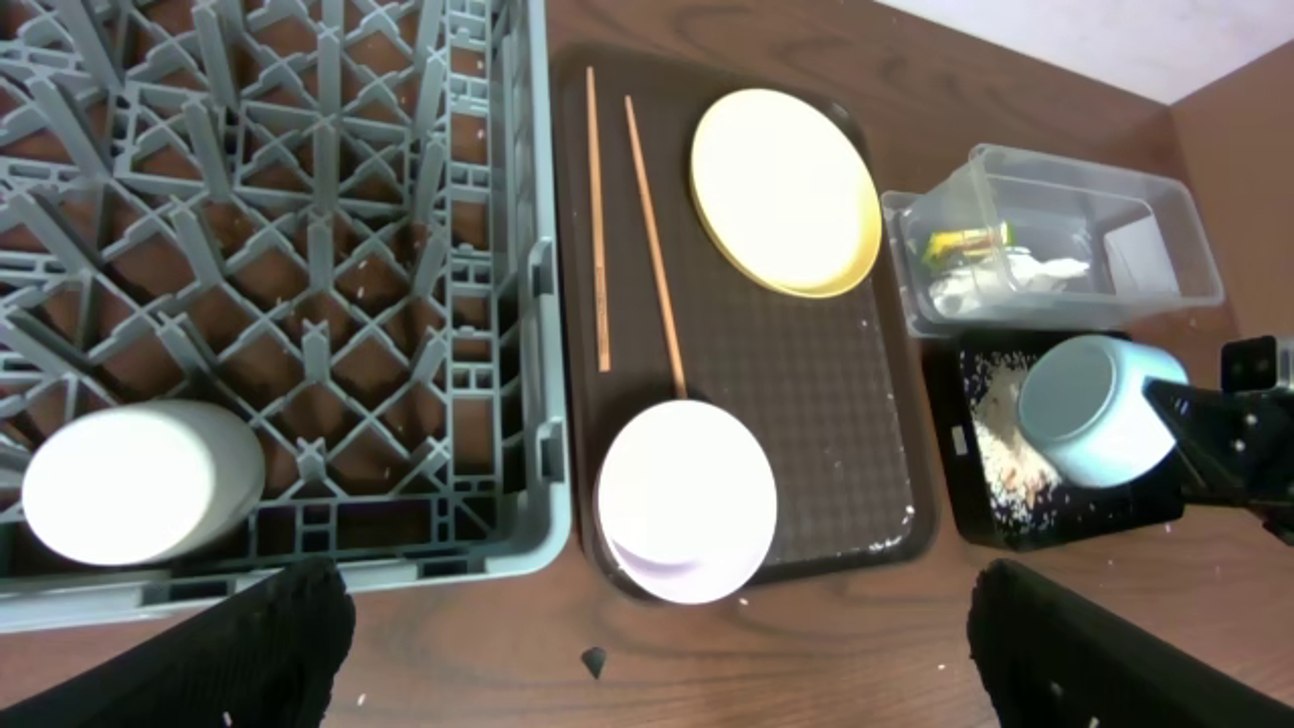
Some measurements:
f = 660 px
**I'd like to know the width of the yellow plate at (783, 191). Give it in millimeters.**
185 mm.

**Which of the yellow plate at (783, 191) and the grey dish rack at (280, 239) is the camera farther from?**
The yellow plate.

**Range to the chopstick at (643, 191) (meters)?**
0.490 m.

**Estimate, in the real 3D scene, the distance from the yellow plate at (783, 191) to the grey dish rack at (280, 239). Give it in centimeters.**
37.3 cm.

